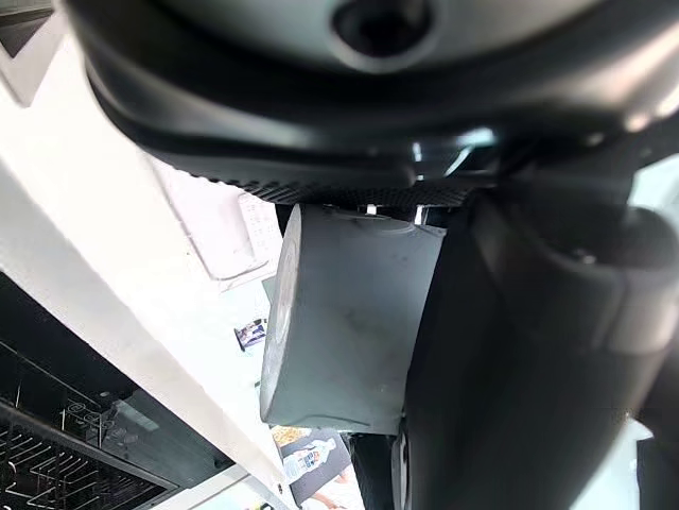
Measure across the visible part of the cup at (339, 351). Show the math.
Real span ≈ 5.8 cm
Edge pixels: (323, 428), (369, 214)
Span in pixels = √((369 − 323)² + (428 − 214)²) = 219 px
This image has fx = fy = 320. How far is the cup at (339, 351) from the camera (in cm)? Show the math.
Distance = focal length × real span ÷ span in pixels = 320 × 5.8 ÷ 219 = 8.5 cm
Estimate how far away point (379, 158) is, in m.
0.051
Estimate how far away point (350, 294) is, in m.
0.080
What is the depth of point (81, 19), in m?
0.039
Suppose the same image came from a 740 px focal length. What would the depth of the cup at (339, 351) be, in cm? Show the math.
Distance = focal length × real span ÷ span in pixels = 740 × 5.8 ÷ 219 = 19.6 cm
